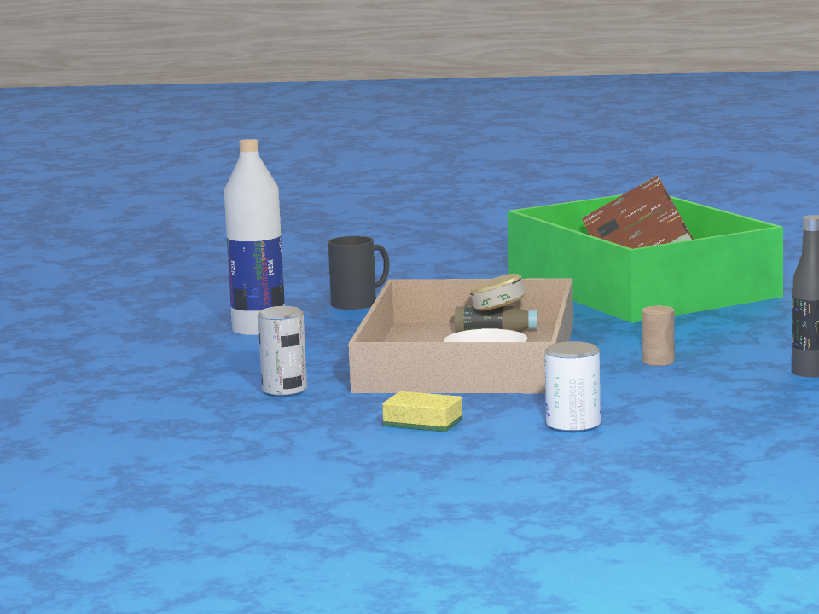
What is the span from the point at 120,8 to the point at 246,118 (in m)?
0.887

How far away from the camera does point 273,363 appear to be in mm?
3071

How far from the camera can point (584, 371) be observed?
2.844 metres

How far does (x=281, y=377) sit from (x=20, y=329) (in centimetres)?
65.5

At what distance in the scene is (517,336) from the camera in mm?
3264

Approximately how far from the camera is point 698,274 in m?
3.464

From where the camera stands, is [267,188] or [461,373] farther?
[267,188]

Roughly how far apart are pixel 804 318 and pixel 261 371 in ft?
2.594

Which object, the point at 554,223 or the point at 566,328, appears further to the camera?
the point at 554,223

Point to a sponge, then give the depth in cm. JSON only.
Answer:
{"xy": [422, 411], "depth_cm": 289.5}

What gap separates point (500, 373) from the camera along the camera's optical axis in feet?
10.021

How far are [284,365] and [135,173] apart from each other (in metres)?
1.954

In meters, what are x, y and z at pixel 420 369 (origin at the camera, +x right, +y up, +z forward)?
(0.015, -0.091, 3.069)

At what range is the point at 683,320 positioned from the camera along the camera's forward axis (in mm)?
3428

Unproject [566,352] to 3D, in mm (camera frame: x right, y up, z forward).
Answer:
(210, -61, 2848)

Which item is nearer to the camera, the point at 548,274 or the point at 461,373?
the point at 461,373

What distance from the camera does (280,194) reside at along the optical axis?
4605 mm

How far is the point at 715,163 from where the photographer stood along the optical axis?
4.776 meters
